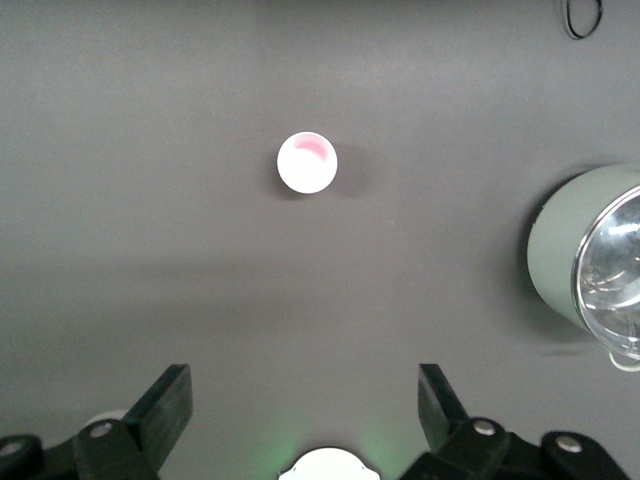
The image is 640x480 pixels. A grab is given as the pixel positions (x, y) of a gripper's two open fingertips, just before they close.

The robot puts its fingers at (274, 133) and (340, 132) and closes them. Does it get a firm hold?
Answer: No

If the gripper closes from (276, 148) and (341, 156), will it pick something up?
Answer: Yes

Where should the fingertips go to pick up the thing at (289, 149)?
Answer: [[280, 146], [336, 176]]

